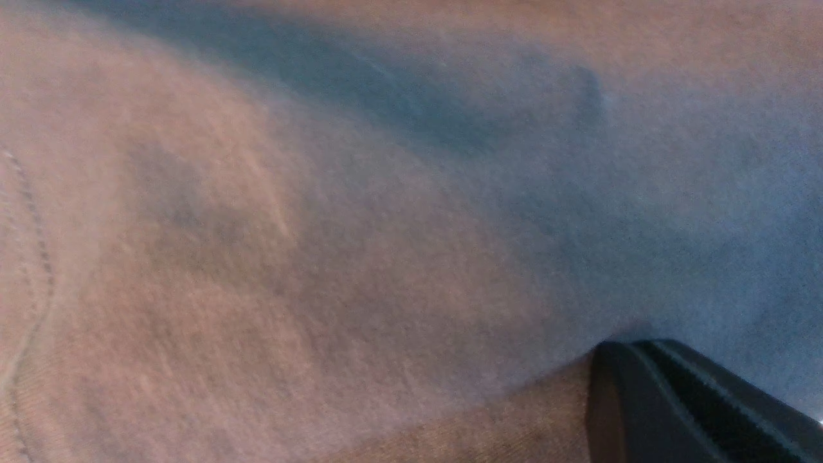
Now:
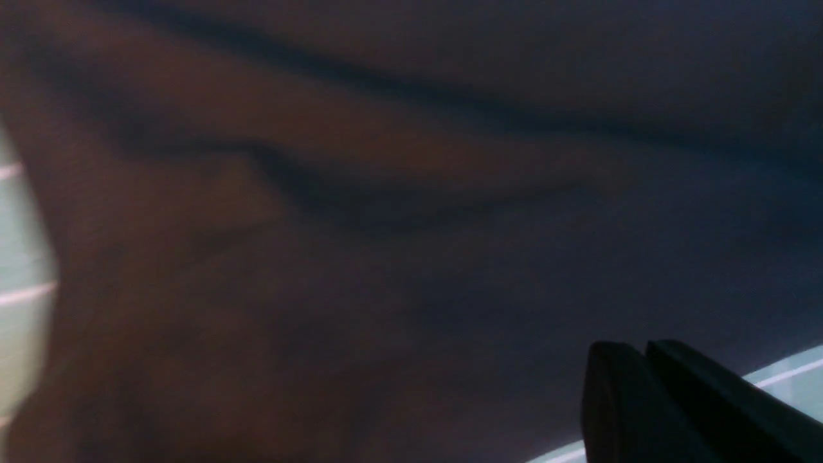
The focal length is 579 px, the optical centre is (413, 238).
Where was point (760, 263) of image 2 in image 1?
out of view
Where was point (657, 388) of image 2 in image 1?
on the gripper
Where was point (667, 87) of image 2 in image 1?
out of view
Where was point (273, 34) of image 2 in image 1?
out of view
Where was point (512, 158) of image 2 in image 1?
out of view
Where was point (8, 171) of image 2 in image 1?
out of view
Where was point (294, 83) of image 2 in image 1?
out of view
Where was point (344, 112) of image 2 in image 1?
out of view
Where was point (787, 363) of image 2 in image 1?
out of view
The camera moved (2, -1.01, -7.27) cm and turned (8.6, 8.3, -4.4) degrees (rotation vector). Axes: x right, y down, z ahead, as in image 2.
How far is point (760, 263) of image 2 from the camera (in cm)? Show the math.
In image 1: out of view, so can't triangulate
Depth: about 26.3 cm
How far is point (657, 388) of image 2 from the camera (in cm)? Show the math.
In image 1: it moves with the camera, so can't triangulate
Depth: about 9.6 cm
